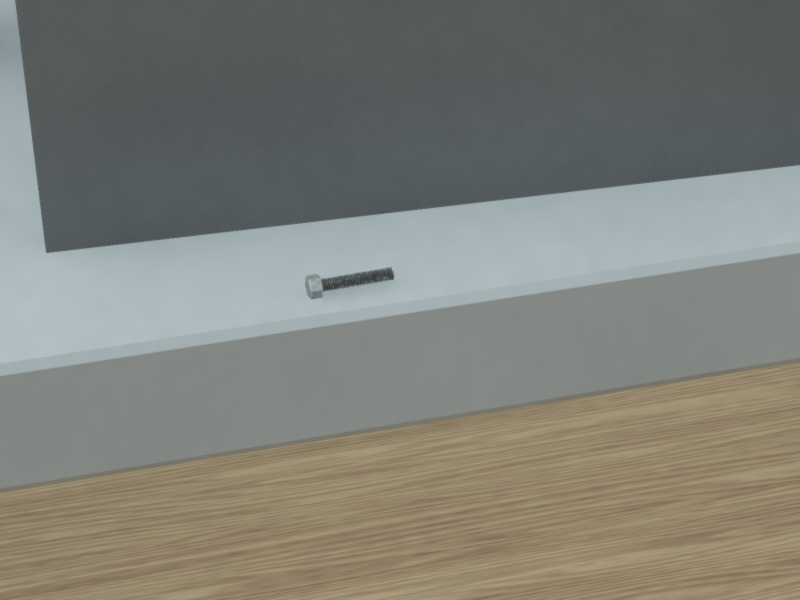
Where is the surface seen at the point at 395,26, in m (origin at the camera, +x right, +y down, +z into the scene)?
(-0.001, -0.064, 0.593)

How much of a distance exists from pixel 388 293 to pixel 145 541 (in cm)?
139.1

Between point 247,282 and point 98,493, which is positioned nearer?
point 247,282

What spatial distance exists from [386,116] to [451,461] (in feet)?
4.704

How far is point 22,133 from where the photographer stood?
2.269ft

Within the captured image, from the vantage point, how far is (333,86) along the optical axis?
59.6 cm

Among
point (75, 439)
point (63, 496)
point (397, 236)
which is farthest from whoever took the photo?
point (63, 496)

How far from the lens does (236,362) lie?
54.5 centimetres

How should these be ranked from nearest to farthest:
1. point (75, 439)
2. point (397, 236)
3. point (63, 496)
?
point (75, 439) < point (397, 236) < point (63, 496)

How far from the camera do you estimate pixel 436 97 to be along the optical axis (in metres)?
0.601

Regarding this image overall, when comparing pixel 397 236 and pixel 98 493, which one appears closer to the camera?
pixel 397 236

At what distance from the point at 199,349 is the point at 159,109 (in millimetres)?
74

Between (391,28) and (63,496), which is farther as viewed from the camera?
(63,496)

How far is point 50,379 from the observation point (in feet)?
1.758

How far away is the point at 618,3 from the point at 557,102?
0.090 ft

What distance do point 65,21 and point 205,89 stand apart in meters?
0.036

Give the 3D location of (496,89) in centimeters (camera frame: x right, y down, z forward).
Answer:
(2.3, -5.0, 60.3)

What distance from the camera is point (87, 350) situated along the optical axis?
538mm

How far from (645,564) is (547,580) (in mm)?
73

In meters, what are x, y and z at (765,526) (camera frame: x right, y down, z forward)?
(0.270, 0.167, 1.879)

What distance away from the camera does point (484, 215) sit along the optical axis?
1.977ft

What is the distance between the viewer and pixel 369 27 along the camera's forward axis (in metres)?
0.592

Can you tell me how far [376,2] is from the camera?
59.0 cm
